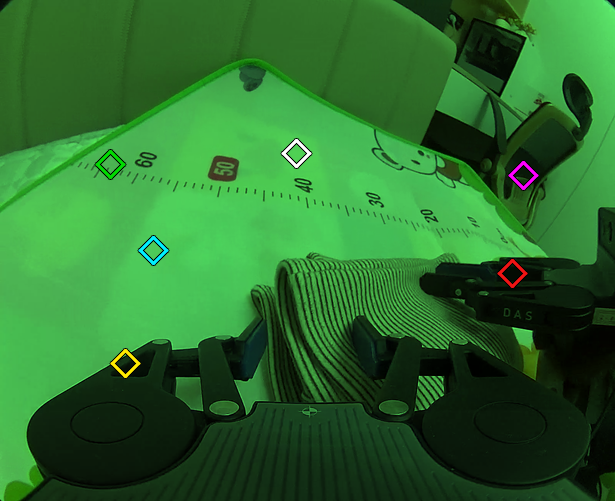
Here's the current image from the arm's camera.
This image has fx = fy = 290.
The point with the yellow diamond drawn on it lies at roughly 0.07 metres from the camera.
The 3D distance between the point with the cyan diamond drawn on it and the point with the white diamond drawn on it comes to 0.27 metres.
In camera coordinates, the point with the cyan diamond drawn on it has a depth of 0.21 metres.
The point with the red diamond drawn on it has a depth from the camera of 0.20 metres.
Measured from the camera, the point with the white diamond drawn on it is 0.41 metres away.
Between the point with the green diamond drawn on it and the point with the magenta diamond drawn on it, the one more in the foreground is the point with the green diamond drawn on it.
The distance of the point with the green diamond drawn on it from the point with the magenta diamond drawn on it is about 1.33 metres.
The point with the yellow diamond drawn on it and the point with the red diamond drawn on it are 0.26 metres apart.
